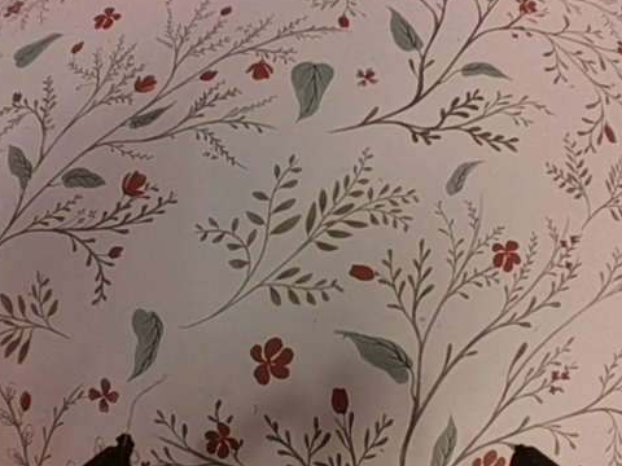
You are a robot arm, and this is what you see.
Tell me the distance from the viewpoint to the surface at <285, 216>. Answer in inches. Looks like 6.9 in.
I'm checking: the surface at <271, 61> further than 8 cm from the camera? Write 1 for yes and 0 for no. 1
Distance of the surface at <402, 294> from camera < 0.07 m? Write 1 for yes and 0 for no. 0
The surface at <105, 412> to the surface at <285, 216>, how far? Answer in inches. Close to 4.2 in.
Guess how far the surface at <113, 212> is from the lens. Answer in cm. Its depth is about 17.4 cm.
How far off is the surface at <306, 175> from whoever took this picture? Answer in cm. It's 18.1 cm away.
